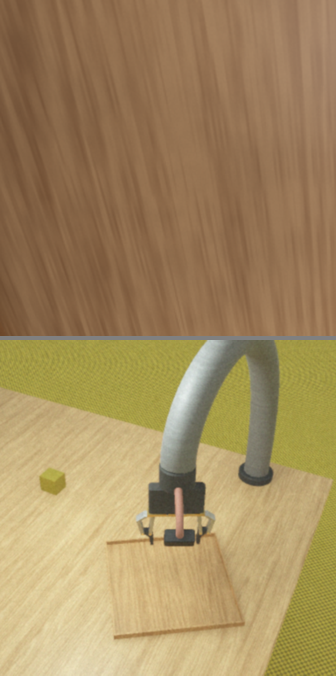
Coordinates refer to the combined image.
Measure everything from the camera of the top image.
Input: quick check: pixel (x=304, y=7) or pixel (x=222, y=292) closer to cam?
Output: pixel (x=304, y=7)
Input: Say whether the tray at (x=271, y=143) is located less than 10 centimetres from the camera that shot this. True or false?
Output: false
Input: Checking: how far is pixel (x=104, y=158) from my camera right now in centimeters? Digits only.
Output: 18.0
Input: If you measured straight from pixel (x=0, y=150) to the tray at (x=271, y=143) with a ruler, what would you get in centimeters? Digits only.
Output: 9.4
Input: Where along the depth axis is pixel (x=283, y=283), counting from the camera in centimeters? Digits only.
Output: 18.7
Input: Guess how far pixel (x=0, y=150) is from the lens. Give it in centimeters. Digits only.
Output: 18.5
Input: how far between pixel (x=104, y=158) and pixel (x=304, y=7)
Give it in centimeters. Digits only.
Output: 8.3
